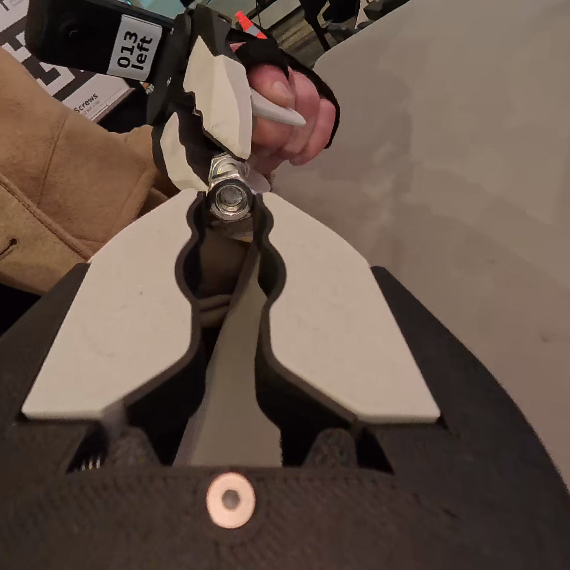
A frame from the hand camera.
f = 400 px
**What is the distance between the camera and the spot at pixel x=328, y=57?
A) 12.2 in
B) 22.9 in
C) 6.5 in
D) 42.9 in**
B

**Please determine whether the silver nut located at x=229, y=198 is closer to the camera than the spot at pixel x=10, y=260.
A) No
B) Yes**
B

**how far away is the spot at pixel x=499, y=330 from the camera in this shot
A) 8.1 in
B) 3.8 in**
A

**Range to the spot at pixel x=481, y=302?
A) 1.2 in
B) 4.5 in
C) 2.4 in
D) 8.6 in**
D

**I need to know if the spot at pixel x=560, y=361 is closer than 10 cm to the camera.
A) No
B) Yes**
A

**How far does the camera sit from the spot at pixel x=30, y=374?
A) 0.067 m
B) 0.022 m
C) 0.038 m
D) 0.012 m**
A

